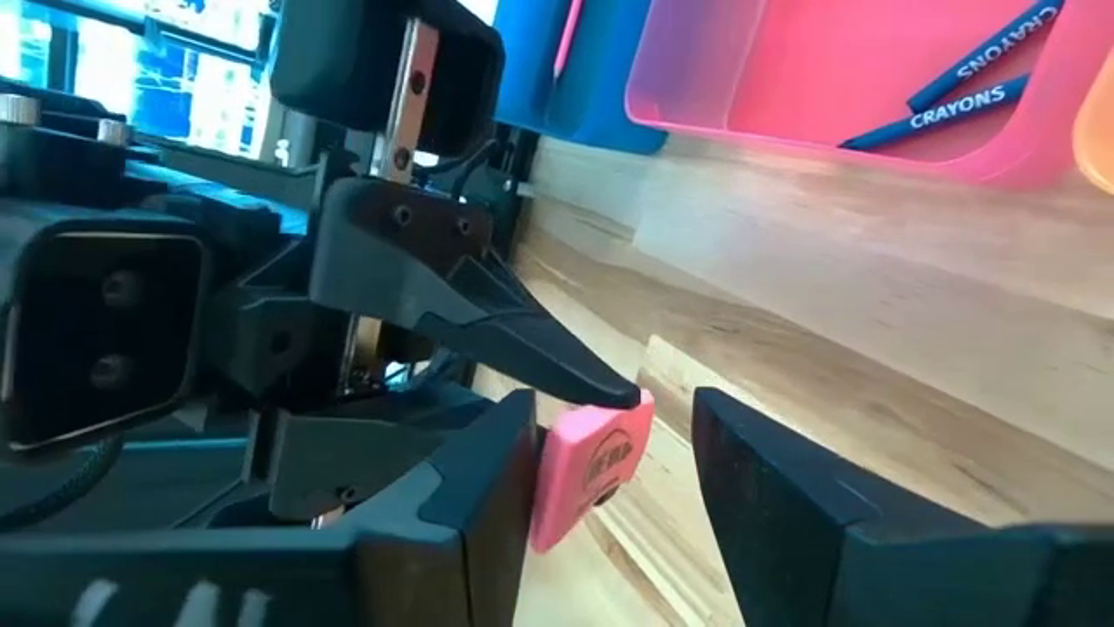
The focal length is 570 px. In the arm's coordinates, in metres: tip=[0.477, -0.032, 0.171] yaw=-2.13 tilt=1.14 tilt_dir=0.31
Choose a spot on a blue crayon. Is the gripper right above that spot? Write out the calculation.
Blue crayon: at (999, 40)
Going straight down, the gripper lands at: (622, 410)
Gap right in the picture: about 0.022 m
Gap up in the picture: about 0.145 m
Picture right, in the arm's axes = (cos(yaw), sin(yaw)) = (cos(-2.13), sin(-2.13)) = (-0.531, -0.848)
Picture up, in the arm's axes = (-sin(yaw), cos(yaw)) = (0.848, -0.531)
Move = gap right * picture right + gap up * picture up = 0.022 * (-0.531, -0.848) + 0.145 * (0.848, -0.531) = (0.111, -0.096) m
Target = tip + move = (0.477, -0.032) + (0.111, -0.096) = (0.588, -0.128) m
Distance to move = sqrt(0.111^2 + (-0.096)^2) = 0.147 m
Lined up (within 0.02 m)? 0.147 >= 0.02, so no
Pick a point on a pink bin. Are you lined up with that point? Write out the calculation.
Pink bin: at (787, 75)
Going straight down, the gripper lands at: (622, 410)
Gap right in the picture: about -0.066 m, ignoring height (the point only appears right of the landing spot because of the viewpoint)
Gap up in the picture: about 0.188 m
Picture right, in the arm's axes = (cos(yaw), sin(yaw)) = (cos(-2.13), sin(-2.13)) = (-0.531, -0.848)
Picture up, in the arm's axes = (-sin(yaw), cos(yaw)) = (0.848, -0.531)
Move = gap right * picture right + gap up * picture up = -0.066 * (-0.531, -0.848) + 0.188 * (0.848, -0.531) = (0.194, -0.044) m
Target = tip + move = (0.477, -0.032) + (0.194, -0.044) = (0.671, -0.076) m
Distance to move = sqrt(0.194^2 + (-0.044)^2) = 0.199 m
Lined up (within 0.02 m)? 0.199 >= 0.02, so no
